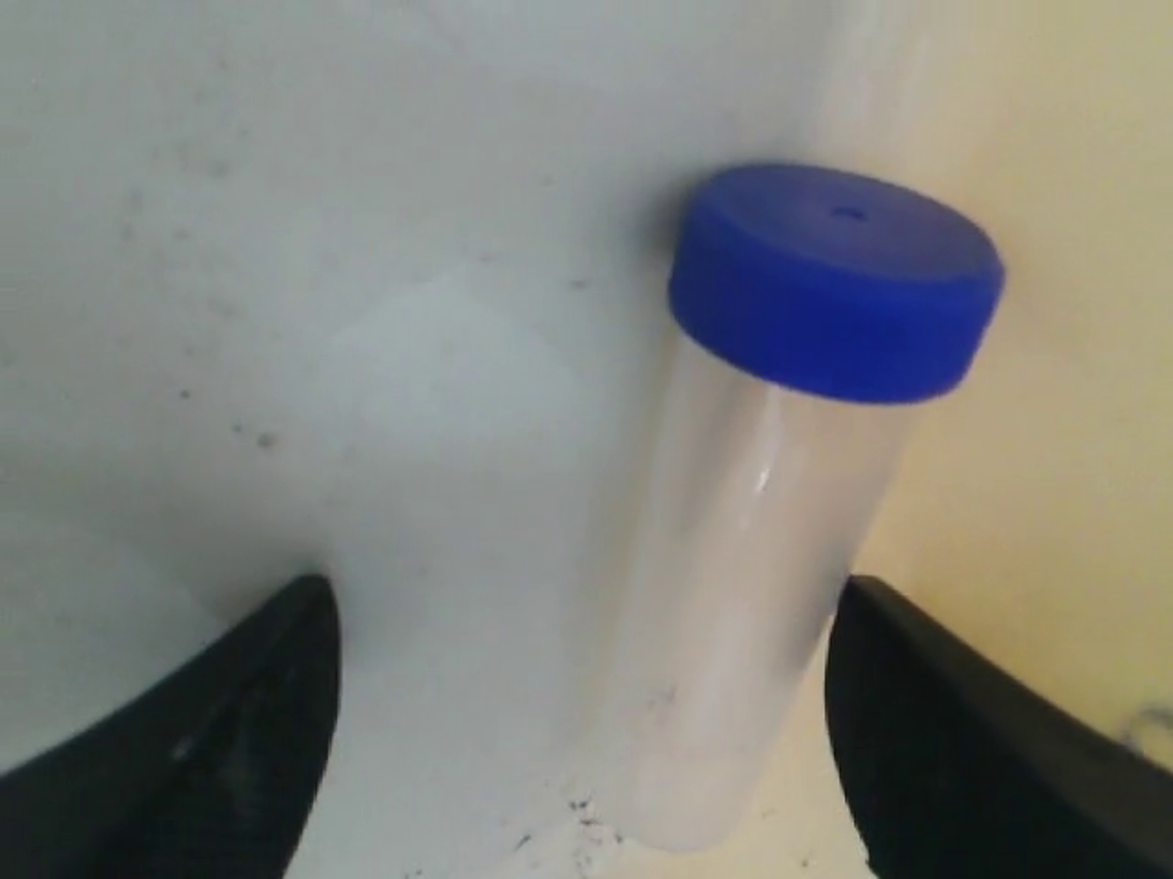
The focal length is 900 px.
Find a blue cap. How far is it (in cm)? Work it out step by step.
Location: (836, 277)
Edge pixels: (677, 245), (988, 322)
Size in the image = √((988 − 677)² + (322 − 245)²) = 320 px
True size ≈ 3.2 cm
Depth = focal length × true size ÷ size in the image = 900 × 3.2 ÷ 320 = 9.0 cm
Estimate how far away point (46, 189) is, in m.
0.076
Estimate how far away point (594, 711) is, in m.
0.137
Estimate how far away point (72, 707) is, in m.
0.105
